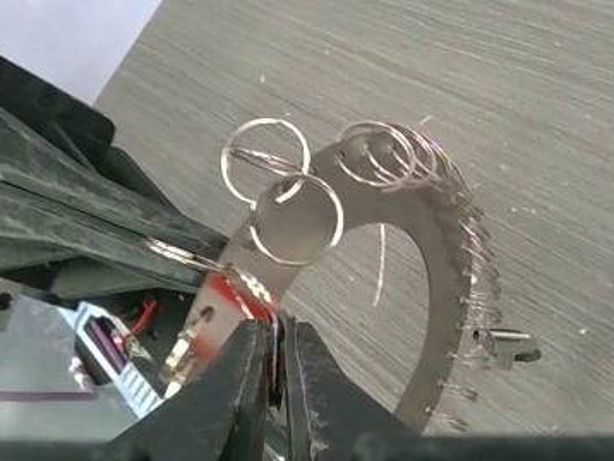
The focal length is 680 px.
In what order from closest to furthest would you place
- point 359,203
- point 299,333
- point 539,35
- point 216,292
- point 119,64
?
point 299,333 → point 216,292 → point 359,203 → point 539,35 → point 119,64

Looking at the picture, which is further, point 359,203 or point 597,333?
point 597,333

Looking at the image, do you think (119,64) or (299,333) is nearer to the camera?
(299,333)

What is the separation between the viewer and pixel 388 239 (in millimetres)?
506

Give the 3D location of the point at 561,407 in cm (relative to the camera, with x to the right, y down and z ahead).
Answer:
(15.2, 10.6, 40.2)

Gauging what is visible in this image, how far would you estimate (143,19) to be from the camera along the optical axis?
82.5cm

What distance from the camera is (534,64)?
0.494 metres

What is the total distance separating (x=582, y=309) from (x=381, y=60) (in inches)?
10.52

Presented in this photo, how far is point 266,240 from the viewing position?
164 mm

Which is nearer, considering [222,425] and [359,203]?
[222,425]

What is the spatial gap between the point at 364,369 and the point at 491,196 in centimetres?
15.1

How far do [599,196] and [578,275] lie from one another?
0.175 feet

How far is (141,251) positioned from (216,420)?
0.260 ft

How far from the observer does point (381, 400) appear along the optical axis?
464mm

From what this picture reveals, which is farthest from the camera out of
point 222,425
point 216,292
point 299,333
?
point 216,292

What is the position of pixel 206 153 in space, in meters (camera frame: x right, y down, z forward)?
(-0.097, -0.074, 0.647)

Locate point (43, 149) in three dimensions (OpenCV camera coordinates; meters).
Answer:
(-0.063, -0.019, 0.160)

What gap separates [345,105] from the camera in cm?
57.5

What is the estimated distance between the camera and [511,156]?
1.565 feet

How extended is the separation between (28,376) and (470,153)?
48.4 cm

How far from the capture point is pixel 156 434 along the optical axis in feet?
0.271

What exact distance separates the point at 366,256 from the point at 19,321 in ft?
1.347

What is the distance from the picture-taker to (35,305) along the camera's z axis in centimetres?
70.3
